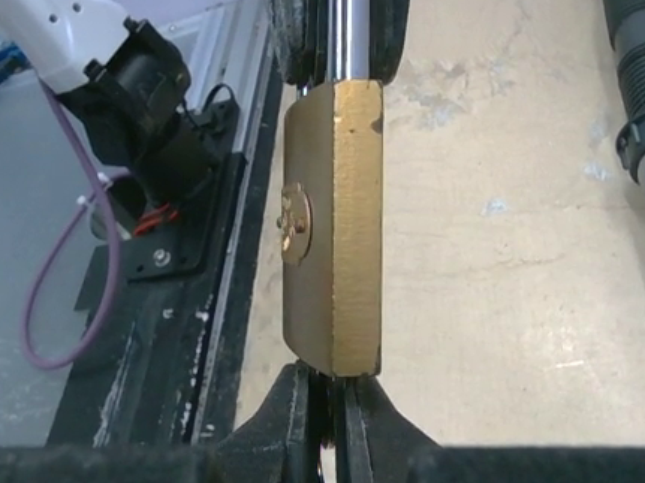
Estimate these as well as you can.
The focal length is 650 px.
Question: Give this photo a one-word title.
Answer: Padlock

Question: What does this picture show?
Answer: A gold-coloured padlock with a shiny metal shackle is seen up close between dark gripper parts above a pale, worn surface, with a white and black robot arm at the left.

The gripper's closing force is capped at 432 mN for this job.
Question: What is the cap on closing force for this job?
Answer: 432 mN

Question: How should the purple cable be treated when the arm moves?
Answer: Keep it clear of moving parts so it doesn't snag or get pulled.

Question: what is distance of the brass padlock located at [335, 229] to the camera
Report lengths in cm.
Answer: 11.0 centimeters

